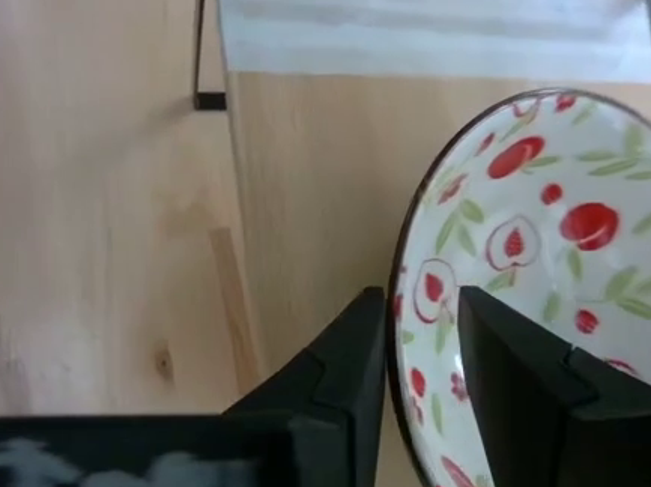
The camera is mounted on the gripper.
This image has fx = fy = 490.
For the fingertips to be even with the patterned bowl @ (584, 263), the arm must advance 4.9cm.
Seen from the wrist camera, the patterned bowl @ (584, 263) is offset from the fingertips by 5.4cm to the right.
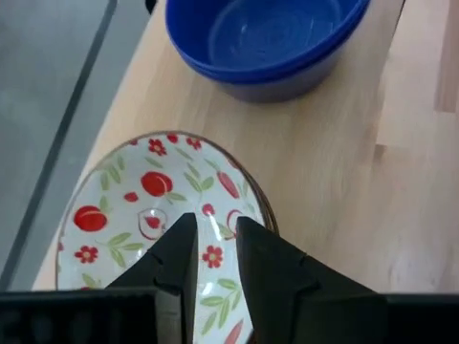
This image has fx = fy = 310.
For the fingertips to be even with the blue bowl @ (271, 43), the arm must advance 14.1cm.
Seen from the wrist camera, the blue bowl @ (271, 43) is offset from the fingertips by 4.6cm to the right.
